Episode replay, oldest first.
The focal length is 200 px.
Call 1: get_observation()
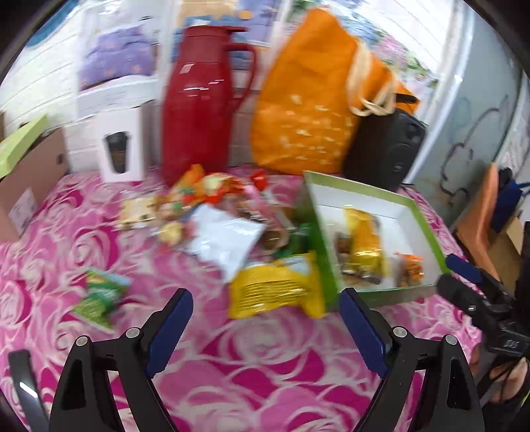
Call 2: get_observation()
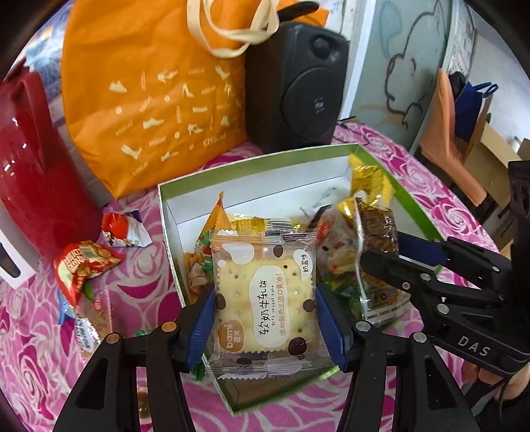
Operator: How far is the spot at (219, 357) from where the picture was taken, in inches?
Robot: Approx. 3.9 inches
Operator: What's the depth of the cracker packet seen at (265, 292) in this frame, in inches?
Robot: Approx. 4.4 inches
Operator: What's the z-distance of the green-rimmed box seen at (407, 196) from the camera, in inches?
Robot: Approx. 8.6 inches
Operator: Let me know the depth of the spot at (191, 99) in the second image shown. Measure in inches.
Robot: Approx. 8.5 inches
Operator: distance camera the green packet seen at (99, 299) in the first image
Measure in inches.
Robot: Approx. 6.2 inches
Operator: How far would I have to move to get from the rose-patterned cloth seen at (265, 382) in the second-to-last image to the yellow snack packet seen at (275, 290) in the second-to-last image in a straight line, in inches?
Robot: Approx. 4.0 inches
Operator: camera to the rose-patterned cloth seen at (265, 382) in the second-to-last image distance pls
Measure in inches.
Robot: Approx. 6.6 inches
